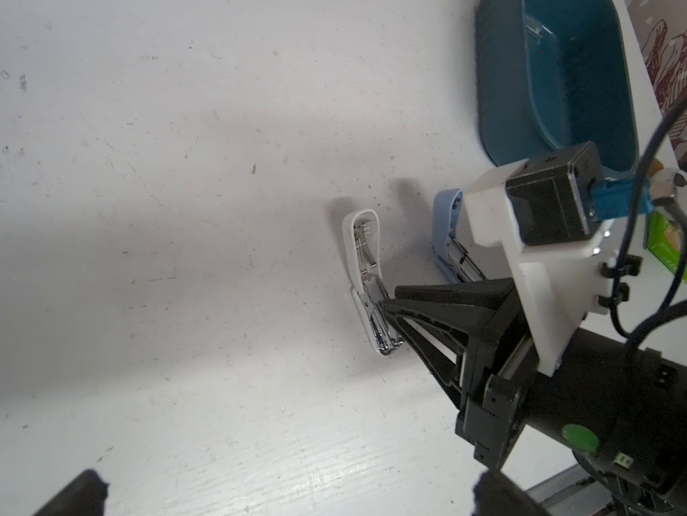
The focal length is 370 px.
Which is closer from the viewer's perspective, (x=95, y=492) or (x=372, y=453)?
(x=95, y=492)

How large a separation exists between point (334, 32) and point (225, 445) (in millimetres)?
343

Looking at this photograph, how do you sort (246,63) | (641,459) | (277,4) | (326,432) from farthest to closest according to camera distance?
(277,4), (246,63), (326,432), (641,459)

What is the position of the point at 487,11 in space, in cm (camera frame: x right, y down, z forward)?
(15.3, -25.2, 45.1)

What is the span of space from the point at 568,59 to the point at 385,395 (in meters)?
0.468

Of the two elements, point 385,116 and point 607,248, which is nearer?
point 607,248

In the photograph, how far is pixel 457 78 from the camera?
1.430 ft

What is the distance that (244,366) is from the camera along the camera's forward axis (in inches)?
9.82

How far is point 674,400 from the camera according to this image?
18.1cm

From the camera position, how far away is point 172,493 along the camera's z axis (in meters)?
0.210

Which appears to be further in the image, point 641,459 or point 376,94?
point 376,94

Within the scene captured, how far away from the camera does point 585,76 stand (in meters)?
0.504

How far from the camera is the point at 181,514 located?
8.28 inches

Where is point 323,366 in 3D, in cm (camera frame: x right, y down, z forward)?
(-1.7, 7.7, 28.0)

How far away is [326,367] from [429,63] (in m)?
0.316

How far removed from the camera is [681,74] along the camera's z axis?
0.684m

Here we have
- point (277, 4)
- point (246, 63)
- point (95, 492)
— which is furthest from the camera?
point (277, 4)

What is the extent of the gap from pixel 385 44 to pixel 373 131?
97 millimetres

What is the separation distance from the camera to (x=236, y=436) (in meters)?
0.237

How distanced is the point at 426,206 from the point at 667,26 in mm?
616

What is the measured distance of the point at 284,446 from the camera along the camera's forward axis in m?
0.251

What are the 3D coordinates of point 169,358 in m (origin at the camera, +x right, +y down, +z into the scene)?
(-0.113, 0.061, 0.226)

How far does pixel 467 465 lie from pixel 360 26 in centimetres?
38.7
